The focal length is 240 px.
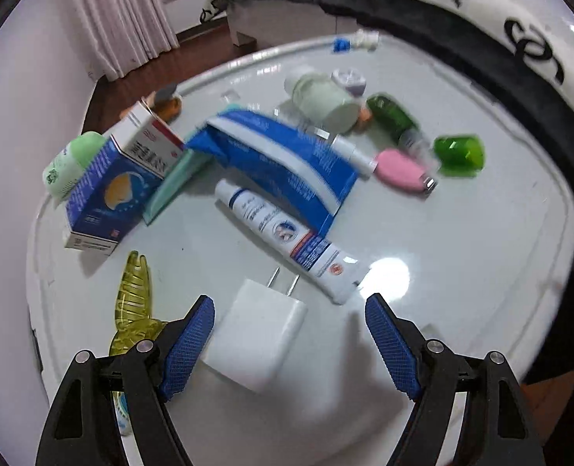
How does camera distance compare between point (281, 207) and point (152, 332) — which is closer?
point (152, 332)

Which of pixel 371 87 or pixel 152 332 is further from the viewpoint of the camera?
pixel 371 87

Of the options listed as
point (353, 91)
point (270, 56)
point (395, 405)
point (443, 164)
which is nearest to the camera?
point (395, 405)

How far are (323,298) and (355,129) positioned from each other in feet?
0.49

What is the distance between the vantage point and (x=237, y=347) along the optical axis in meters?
0.11

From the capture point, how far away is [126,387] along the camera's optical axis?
0.05m

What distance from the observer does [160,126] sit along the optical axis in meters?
0.13

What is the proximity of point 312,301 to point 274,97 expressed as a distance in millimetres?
201

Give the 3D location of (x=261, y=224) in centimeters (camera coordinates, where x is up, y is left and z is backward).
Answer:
(0.6, 1.6, -15.1)

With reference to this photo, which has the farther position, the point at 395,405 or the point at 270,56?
the point at 270,56

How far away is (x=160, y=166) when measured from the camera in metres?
0.15

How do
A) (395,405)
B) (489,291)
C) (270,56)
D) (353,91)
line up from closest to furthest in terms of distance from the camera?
(395,405), (489,291), (353,91), (270,56)

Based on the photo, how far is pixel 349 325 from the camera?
0.421 feet

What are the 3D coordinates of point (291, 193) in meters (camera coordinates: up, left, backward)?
(0.024, -0.003, -0.147)

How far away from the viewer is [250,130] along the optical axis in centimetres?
14.6

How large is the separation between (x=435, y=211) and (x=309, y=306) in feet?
0.38

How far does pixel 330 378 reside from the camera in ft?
0.38

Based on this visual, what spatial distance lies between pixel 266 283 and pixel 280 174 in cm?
6.7

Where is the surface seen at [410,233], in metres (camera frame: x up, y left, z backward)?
(0.000, -0.084, -0.149)

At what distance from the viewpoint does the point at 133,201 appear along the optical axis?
0.505ft

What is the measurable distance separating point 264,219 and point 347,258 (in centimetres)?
5.7

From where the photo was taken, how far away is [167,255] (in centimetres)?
15.8

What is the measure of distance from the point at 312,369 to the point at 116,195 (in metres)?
0.17
